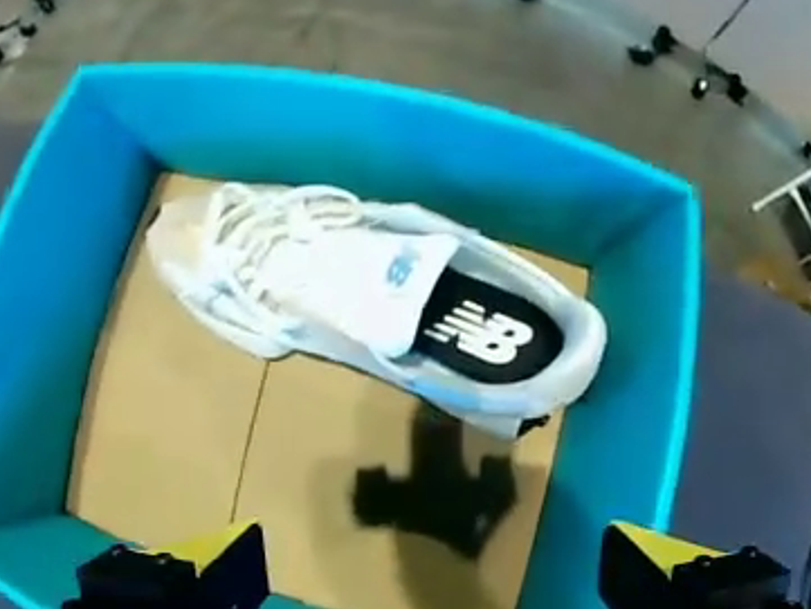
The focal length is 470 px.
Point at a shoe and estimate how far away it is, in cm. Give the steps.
Position in the image: (380, 297)
Edges: (352, 367), (405, 204)
Size in the image = sqrt((405 - 352)^2 + (367 - 204)^2) = 171 px
Physical size ≈ 8.2 cm
Depth = focal length * physical size / size in the image = 470 * 8.2 / 171 = 22.5 cm
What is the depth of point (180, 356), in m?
0.301
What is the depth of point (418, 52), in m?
1.242
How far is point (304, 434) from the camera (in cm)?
30.5
